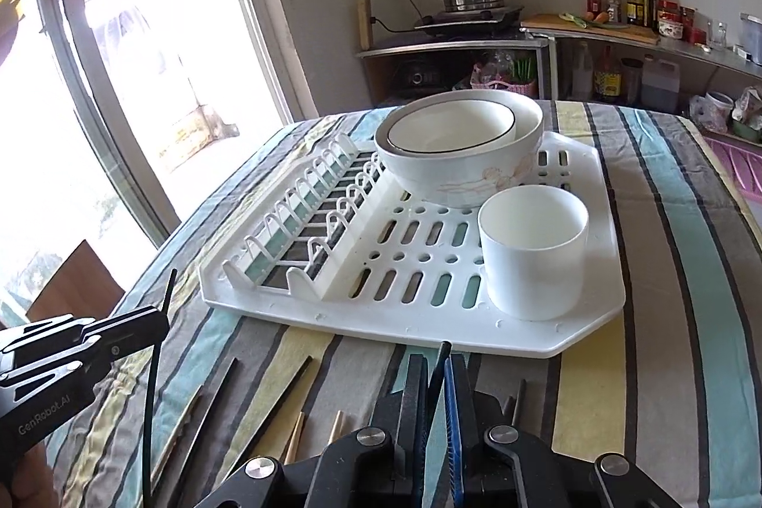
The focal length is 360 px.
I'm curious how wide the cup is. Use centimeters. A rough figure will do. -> It measures about 6 centimeters.
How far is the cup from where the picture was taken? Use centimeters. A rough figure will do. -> It's about 19 centimeters away.
